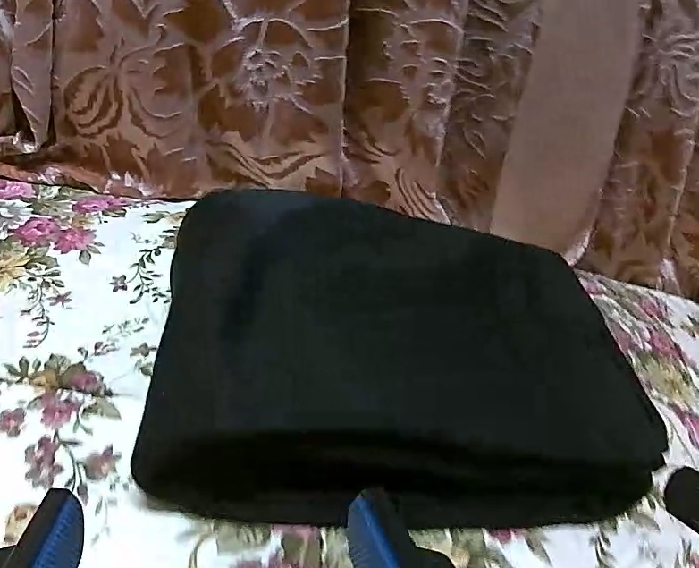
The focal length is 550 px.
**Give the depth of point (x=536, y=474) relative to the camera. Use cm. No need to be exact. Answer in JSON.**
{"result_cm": 25}

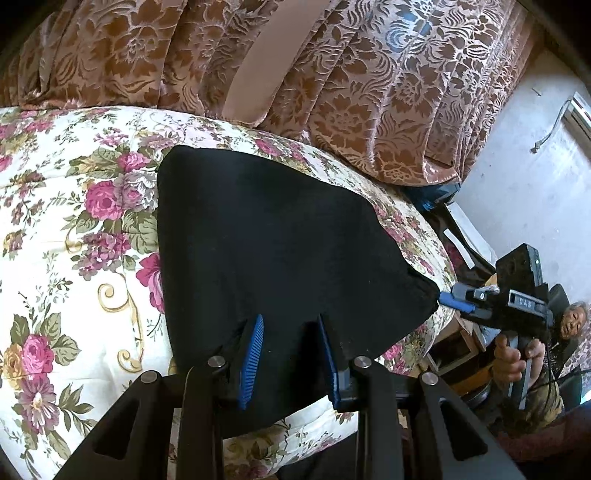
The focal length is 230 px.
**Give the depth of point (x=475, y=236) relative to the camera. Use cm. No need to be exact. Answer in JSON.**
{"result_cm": 85}

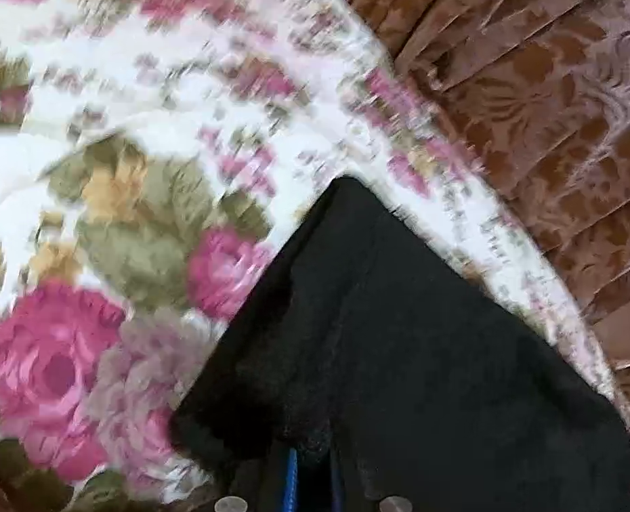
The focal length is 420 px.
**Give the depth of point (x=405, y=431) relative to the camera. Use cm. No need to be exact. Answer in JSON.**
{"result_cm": 18}

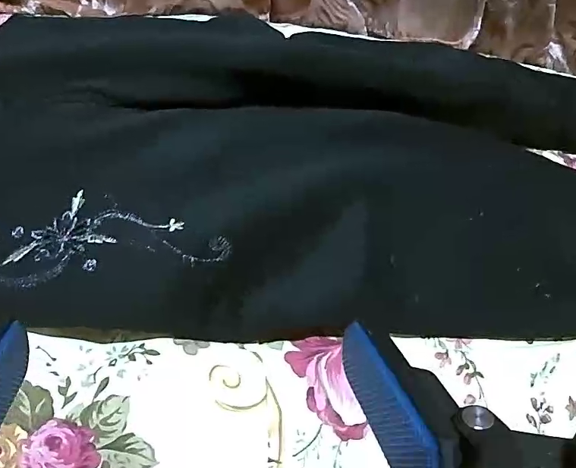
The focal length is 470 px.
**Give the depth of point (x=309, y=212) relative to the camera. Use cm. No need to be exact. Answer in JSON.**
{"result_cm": 27}

